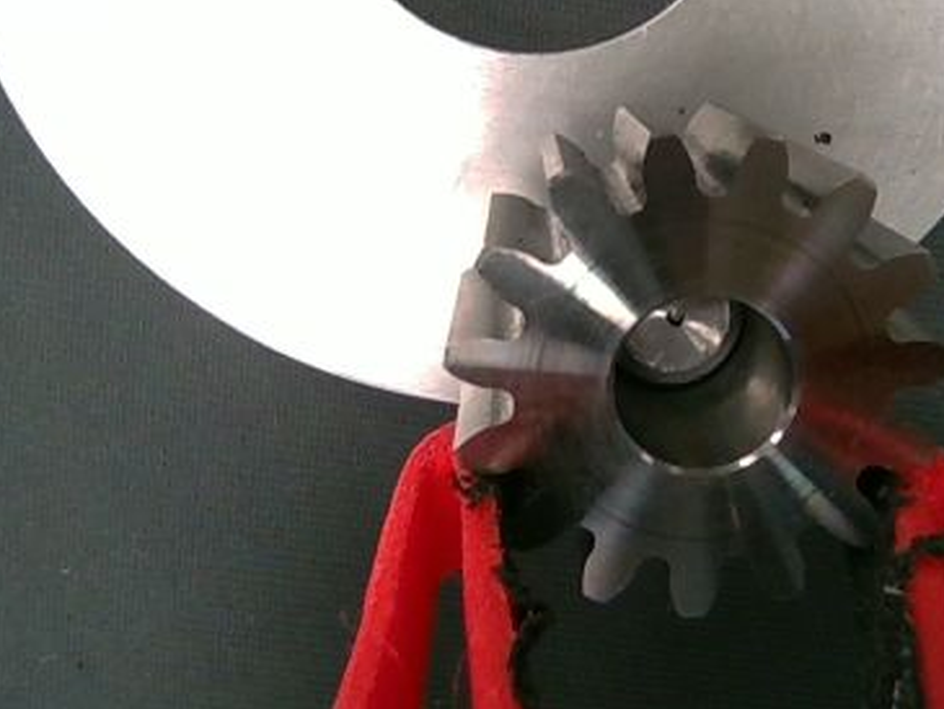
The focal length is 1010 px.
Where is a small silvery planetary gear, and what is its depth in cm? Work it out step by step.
Pixel: (676, 350)
Endpoints: (609, 598), (772, 137)
Span in the image = √((772 - 609)² + (598 - 137)²) = 489 px
True span ≈ 4.2 cm
Distance from the camera = focal length · true span / span in the image = 1010 · 4.2 / 489 = 8.7 cm
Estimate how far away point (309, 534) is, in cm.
12.8
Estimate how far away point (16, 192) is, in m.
0.121
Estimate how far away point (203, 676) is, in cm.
12.9
